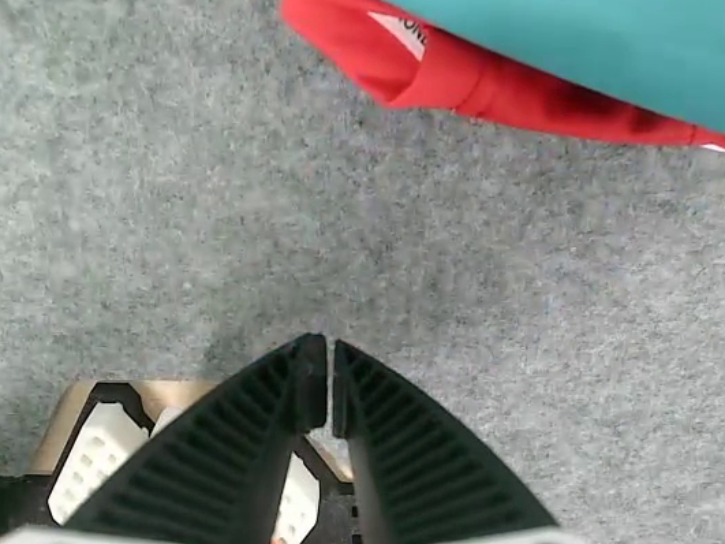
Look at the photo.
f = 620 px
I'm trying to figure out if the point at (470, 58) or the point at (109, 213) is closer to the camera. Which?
point at (470, 58)

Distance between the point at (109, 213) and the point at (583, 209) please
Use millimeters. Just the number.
161

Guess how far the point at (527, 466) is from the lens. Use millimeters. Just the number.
259

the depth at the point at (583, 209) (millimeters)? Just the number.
206

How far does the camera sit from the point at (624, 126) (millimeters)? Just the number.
146

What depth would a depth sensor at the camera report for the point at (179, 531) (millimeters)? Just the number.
81

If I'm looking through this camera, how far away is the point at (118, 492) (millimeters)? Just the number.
86

